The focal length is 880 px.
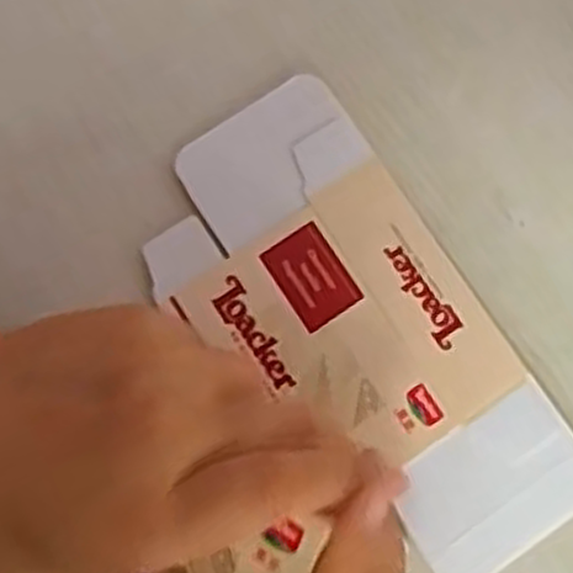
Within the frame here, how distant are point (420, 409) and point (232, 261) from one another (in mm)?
90

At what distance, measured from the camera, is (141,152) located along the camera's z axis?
34.9cm

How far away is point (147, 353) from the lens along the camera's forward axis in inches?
10.66

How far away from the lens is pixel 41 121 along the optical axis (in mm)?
349

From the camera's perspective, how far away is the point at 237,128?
34.7 centimetres

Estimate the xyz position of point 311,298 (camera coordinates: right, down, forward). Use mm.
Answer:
(10, 4, 338)

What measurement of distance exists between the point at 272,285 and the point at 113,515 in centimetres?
11.6

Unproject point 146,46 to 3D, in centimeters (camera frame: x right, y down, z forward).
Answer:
(-5.7, -9.8, 35.3)

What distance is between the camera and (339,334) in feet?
1.103

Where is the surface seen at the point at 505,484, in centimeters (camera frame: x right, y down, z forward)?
(8.1, 7.2, 32.8)

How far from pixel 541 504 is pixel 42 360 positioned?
0.603ft

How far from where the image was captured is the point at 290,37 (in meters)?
0.352

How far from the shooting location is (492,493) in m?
0.328

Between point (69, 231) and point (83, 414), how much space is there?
10.5cm

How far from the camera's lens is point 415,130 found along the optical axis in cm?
34.6

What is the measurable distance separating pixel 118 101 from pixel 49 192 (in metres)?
0.044

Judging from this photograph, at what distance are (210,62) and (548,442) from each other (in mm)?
198

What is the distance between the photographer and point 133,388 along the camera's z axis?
0.265 m
